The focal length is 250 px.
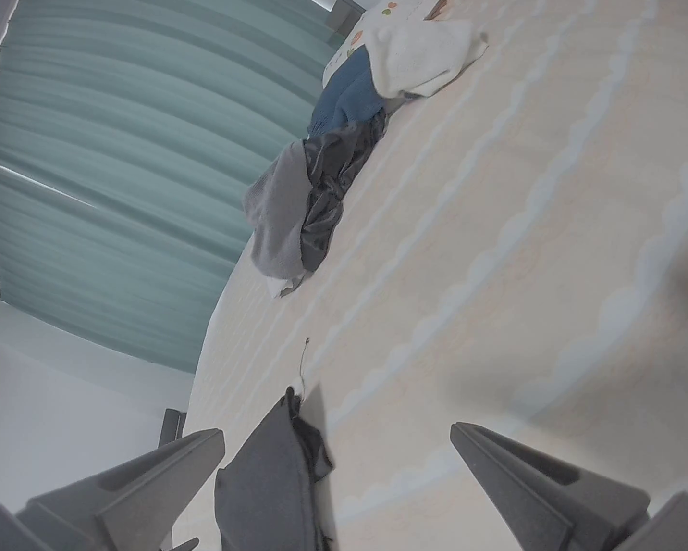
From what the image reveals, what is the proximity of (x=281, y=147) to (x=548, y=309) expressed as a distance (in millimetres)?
1579

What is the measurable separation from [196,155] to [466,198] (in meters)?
1.62

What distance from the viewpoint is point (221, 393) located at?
56.7cm

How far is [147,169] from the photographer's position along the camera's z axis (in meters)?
1.24

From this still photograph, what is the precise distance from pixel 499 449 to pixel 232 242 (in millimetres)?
1826

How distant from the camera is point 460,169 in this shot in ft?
0.65

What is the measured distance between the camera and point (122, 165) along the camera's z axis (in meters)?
1.17

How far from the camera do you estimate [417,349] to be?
0.528ft

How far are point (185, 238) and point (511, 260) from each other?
74.44 inches

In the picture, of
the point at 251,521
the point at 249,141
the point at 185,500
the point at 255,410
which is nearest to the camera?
the point at 185,500

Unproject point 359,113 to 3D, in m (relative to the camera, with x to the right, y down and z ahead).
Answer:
(0.026, -0.247, 0.350)

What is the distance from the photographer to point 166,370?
2.24 meters

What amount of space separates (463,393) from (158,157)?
5.934 feet

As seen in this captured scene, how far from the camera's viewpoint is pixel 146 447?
1709 millimetres

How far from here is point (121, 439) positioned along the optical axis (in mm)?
1612

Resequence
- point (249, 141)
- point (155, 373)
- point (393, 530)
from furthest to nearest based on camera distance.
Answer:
point (155, 373)
point (249, 141)
point (393, 530)

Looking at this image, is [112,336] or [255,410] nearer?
[255,410]

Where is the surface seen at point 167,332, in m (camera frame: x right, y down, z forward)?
(-1.663, 0.499, 1.977)

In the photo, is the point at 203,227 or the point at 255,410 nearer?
the point at 255,410

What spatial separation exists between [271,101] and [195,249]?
109.5cm

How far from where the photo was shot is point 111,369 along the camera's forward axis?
181.6 centimetres

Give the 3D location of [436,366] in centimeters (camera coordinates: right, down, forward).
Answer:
(5.8, 5.5, 14.3)
